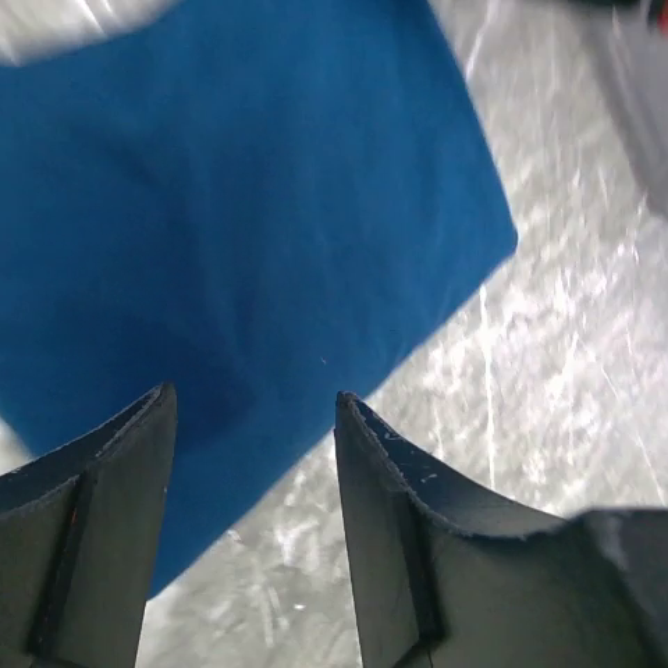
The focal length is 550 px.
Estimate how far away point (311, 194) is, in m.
0.234
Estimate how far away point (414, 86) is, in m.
0.245
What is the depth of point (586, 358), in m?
0.362
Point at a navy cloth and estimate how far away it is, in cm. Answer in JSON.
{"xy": [237, 201], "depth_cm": 22.6}
